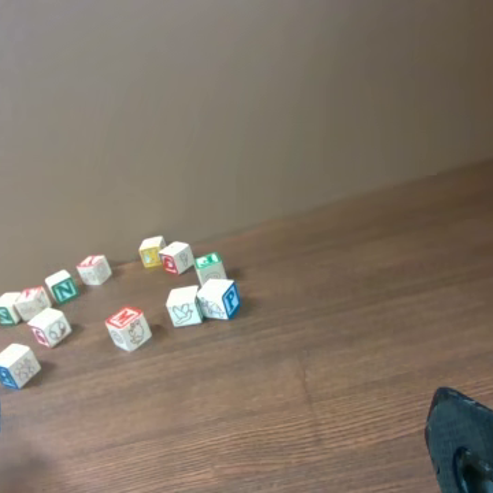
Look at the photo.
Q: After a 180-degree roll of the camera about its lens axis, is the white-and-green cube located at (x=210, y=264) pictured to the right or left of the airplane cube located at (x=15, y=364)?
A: left
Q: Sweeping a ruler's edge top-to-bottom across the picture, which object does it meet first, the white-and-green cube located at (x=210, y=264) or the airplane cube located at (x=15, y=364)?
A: the white-and-green cube
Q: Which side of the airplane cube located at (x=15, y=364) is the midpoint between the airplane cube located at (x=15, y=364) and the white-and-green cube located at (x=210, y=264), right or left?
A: right
